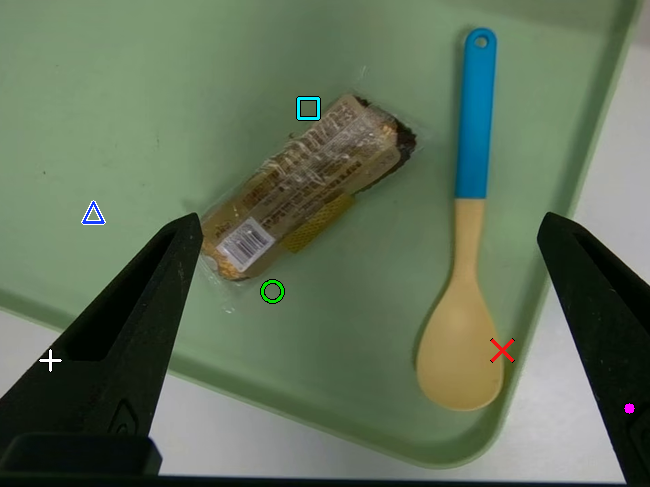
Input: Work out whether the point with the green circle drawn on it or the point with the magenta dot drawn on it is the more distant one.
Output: point with the green circle drawn on it
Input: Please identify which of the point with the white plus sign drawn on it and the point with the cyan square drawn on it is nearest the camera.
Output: point with the white plus sign drawn on it
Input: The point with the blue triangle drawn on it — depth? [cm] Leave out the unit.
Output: 26.4
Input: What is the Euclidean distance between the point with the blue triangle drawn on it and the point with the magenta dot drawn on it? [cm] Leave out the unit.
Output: 27.3
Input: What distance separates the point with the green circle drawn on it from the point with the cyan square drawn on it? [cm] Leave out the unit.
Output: 10.1
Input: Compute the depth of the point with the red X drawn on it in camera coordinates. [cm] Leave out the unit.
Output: 22.1
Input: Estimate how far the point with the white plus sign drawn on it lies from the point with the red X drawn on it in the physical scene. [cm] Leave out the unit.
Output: 20.4
